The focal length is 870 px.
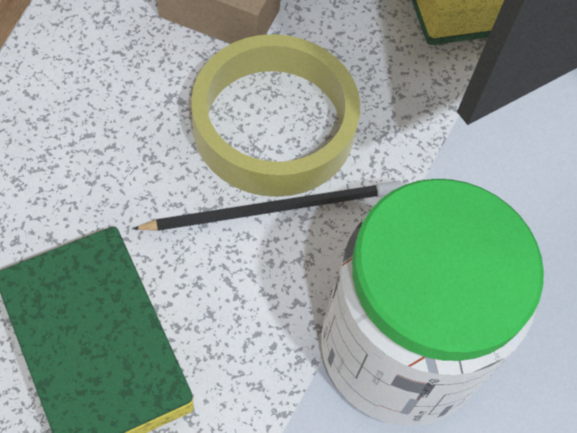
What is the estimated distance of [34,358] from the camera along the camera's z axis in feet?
1.32

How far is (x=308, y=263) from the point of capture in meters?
0.46

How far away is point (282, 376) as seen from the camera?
1.413 feet

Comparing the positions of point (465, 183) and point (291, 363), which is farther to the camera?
point (291, 363)

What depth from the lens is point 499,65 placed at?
1.128 feet

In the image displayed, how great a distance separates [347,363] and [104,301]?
4.74 inches

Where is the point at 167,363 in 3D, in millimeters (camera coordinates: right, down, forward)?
(-56, 69, 405)

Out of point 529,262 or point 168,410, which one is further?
point 168,410

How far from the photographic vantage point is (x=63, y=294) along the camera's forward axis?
0.42m

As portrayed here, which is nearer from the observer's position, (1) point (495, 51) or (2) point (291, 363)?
(1) point (495, 51)

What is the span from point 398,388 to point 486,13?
249 mm

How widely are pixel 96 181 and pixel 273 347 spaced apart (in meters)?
0.13

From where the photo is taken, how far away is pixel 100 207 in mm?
466

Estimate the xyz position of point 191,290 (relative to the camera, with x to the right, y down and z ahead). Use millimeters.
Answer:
(-50, 38, 448)

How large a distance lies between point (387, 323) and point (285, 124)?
0.19m

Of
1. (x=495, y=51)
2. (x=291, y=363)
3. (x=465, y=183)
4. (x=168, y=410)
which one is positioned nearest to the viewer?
(x=495, y=51)

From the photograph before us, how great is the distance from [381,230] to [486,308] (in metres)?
0.05

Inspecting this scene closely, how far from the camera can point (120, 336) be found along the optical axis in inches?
16.11

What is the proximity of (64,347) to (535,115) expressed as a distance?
0.973ft

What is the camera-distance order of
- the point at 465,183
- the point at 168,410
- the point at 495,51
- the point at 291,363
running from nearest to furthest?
the point at 495,51
the point at 465,183
the point at 168,410
the point at 291,363

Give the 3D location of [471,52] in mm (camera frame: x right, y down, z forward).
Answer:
(111, -99, 531)

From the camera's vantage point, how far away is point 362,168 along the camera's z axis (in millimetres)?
489

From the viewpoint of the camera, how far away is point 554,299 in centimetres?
46.0
